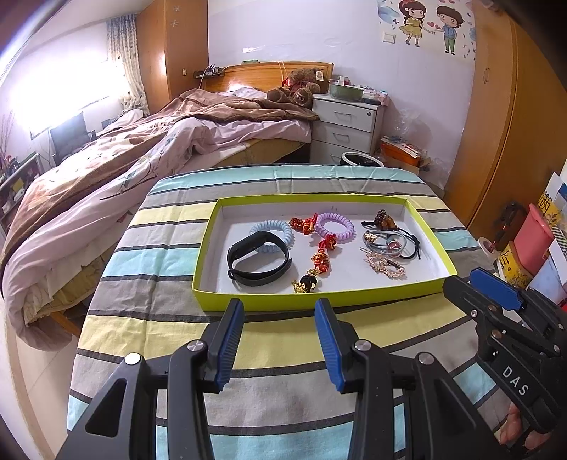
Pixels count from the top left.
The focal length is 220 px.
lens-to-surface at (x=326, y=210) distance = 30.0 cm.
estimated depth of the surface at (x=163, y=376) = 6.3 cm.
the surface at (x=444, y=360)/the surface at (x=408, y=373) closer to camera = The surface at (x=408, y=373).
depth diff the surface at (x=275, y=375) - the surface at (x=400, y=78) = -85.1 cm.
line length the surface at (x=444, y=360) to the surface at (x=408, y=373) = 16.0 cm.
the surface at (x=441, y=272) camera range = 21.5 cm.
